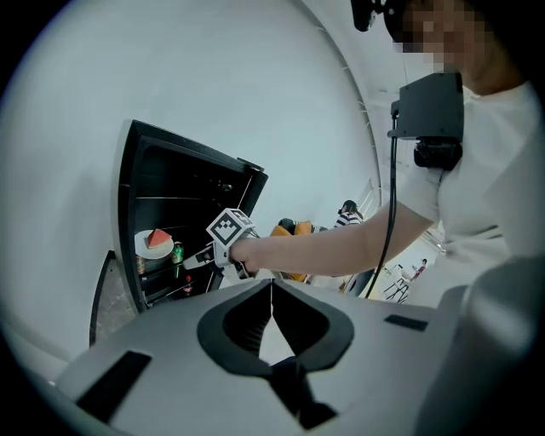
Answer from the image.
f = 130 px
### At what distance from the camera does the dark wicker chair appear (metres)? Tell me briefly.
This photo doesn't show any dark wicker chair.

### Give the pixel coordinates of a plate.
(157, 253)

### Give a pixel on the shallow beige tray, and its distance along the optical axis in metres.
I can't see the shallow beige tray here.

